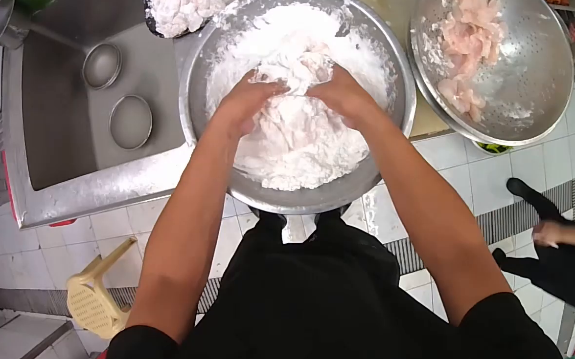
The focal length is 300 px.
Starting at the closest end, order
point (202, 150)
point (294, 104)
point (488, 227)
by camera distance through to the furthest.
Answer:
point (202, 150) < point (294, 104) < point (488, 227)

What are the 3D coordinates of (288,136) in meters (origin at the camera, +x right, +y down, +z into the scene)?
(0.001, -0.067, 0.473)

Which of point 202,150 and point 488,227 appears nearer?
point 202,150

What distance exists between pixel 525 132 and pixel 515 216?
4.668ft

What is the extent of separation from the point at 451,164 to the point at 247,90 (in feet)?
4.41

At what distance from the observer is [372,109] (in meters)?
0.40

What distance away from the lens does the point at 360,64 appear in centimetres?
50.9

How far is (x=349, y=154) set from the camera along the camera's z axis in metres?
0.52

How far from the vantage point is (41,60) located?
0.68 meters

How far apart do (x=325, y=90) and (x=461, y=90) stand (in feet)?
0.85

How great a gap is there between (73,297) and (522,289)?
267.3cm

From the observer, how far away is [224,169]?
41.6 cm

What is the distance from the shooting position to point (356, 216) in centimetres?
145.6

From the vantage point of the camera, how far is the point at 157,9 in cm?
50.5

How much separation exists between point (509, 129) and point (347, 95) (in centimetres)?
30.5

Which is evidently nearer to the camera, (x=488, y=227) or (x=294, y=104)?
(x=294, y=104)

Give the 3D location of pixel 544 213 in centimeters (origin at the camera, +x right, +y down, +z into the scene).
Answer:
(119.3, 17.6, 102.3)

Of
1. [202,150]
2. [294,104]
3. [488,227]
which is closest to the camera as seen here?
[202,150]

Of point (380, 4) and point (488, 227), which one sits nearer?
point (380, 4)

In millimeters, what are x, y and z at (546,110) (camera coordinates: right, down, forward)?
(463, -122, 383)

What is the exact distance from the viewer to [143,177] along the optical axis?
0.57 m

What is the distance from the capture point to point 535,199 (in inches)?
44.78

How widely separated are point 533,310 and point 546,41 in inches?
83.28
